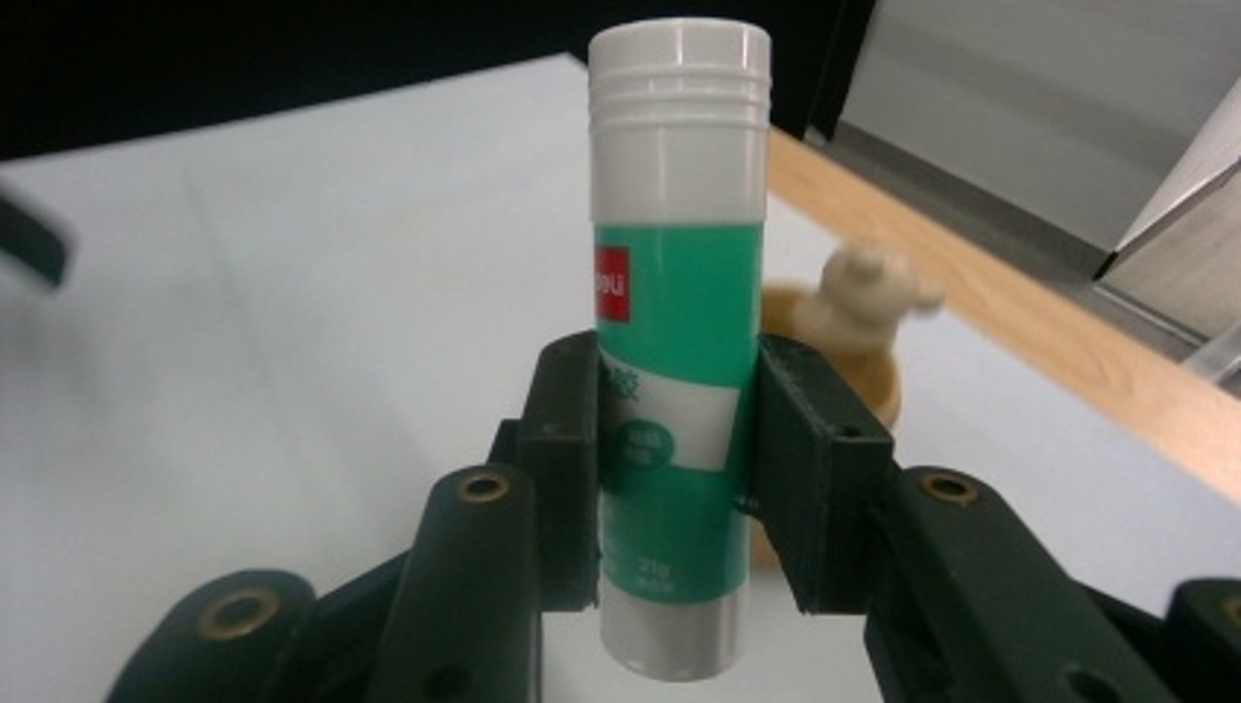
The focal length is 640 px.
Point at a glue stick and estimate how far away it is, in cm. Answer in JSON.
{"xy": [677, 68], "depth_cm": 7.5}
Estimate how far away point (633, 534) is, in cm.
9.2
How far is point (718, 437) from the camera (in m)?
0.09
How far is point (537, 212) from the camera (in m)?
0.39
